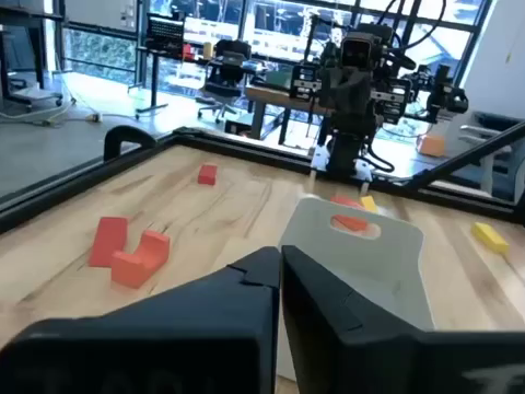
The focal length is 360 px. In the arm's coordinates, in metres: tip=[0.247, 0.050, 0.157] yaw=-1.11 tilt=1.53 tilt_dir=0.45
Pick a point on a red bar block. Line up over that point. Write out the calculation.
Red bar block: at (135, 267)
Where the gripper would land: below the picture
Error right in the picture ≈ -0.092 m
Error up in the picture ≈ 0.194 m
Picture right, in the arm's axes = (cos(yaw), sin(yaw)) = (cos(-1.11), sin(-1.11)) = (0.445, -0.896)
Picture up, in the arm's axes = (-sin(yaw), cos(yaw)) = (0.896, 0.445)
Move = error right · picture right + error up · picture up = -0.092 · (0.445, -0.896) + 0.194 · (0.896, 0.445) = (0.133, 0.169) m
New position = tip + move = (0.247, 0.050) + (0.133, 0.169) = (0.380, 0.219) m
Distance to move = √(0.133² + 0.169²) = 0.215 m
Lined up already (within 0.02 m)? 0.215 ≥ 0.02, so no
